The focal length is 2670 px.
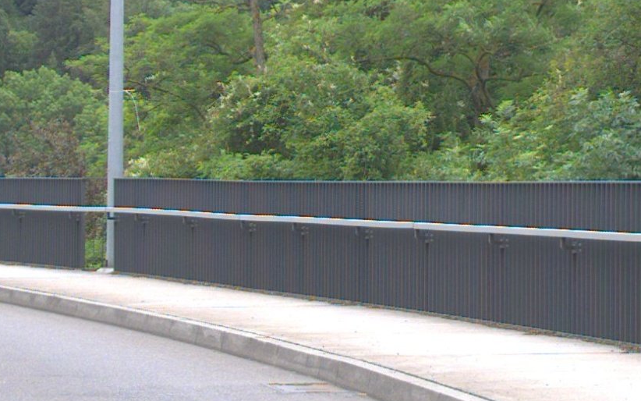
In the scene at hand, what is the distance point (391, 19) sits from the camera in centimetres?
4074

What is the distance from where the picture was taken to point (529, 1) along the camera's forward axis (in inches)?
1519

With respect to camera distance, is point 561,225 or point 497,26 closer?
point 561,225

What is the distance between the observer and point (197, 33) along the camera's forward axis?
162 ft

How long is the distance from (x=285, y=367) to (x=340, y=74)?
16.3 meters

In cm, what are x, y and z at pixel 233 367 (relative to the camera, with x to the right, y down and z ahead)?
(-70, 133, 2151)

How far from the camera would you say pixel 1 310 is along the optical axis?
99.5 feet

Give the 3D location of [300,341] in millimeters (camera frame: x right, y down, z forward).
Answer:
(-163, 1156, 22146)

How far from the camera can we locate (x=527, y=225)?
24.3 meters

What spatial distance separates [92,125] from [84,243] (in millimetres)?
9115

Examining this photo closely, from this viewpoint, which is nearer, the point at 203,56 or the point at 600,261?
the point at 600,261

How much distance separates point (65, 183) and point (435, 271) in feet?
45.0

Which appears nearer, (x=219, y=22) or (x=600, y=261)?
(x=600, y=261)

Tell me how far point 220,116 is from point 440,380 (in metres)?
29.3

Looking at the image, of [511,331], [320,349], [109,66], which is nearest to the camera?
[320,349]

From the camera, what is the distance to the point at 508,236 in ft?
81.3

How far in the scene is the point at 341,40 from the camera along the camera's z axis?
125 ft

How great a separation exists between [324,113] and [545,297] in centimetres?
1396

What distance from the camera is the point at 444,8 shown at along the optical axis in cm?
3886

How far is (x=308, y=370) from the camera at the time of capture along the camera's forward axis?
68.6 ft

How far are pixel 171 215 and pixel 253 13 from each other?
1474cm

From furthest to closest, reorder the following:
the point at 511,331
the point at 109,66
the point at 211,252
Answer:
1. the point at 109,66
2. the point at 211,252
3. the point at 511,331

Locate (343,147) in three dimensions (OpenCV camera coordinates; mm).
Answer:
(317, -741, 37208)
